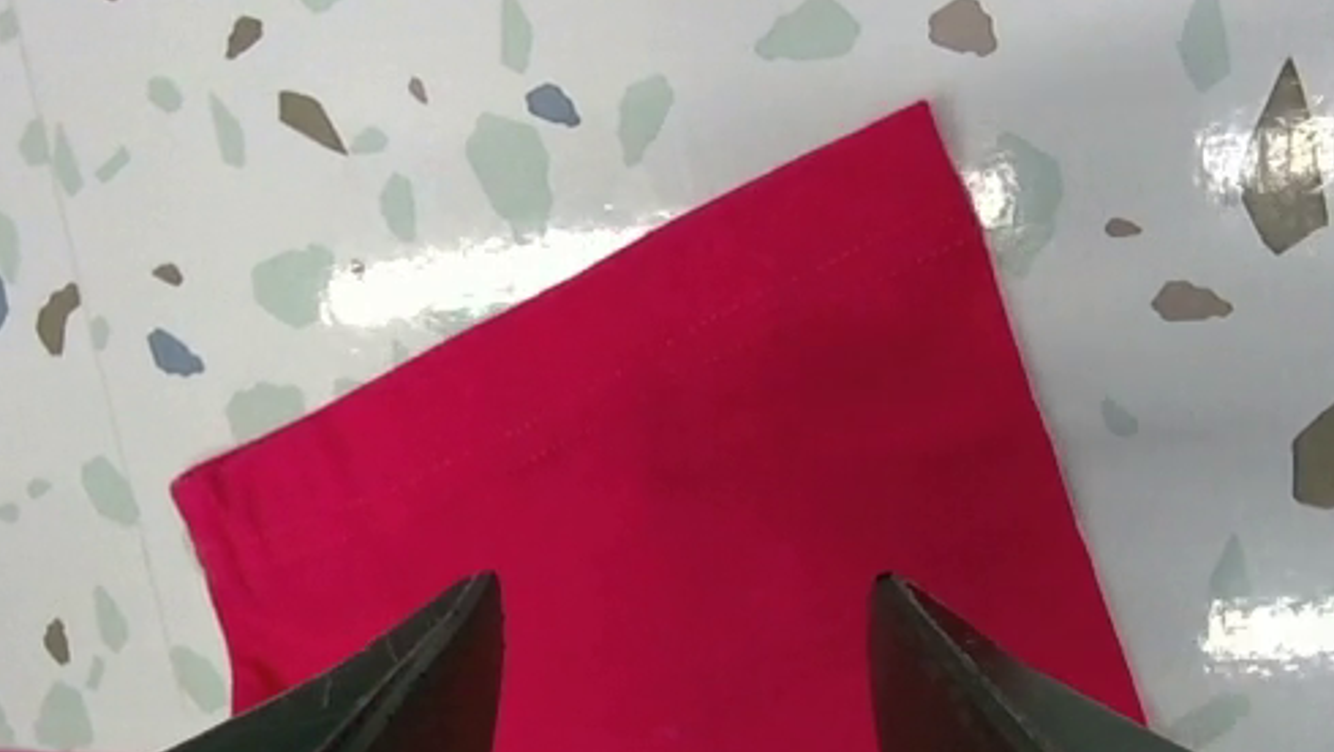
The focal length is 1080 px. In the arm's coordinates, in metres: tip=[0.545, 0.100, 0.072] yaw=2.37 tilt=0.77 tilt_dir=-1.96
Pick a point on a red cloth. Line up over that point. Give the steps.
Red cloth: at (774, 407)
Going straight down, the gripper lands at: (782, 521)
Gap right in the image ≈ -0.001 m
Gap up in the image ≈ 0.021 m
Image right, in the arm's axes = (cos(yaw), sin(yaw)) = (cos(2.37), sin(2.37)) = (-0.717, 0.697)
Image up, in the arm's axes = (-sin(yaw), cos(yaw)) = (-0.697, -0.717)
Move = gap right × image right + gap up × image up = -0.001 × (-0.717, 0.697) + 0.021 × (-0.697, -0.717) = (-0.014, -0.016) m
Target = tip + move = (0.545, 0.100) + (-0.014, -0.016) = (0.531, 0.084) m
Distance to move = √((-0.014)² + (-0.016)²) = 0.021 m
Already lined up (within 0.02 m)? 0.021 ≥ 0.02, so no
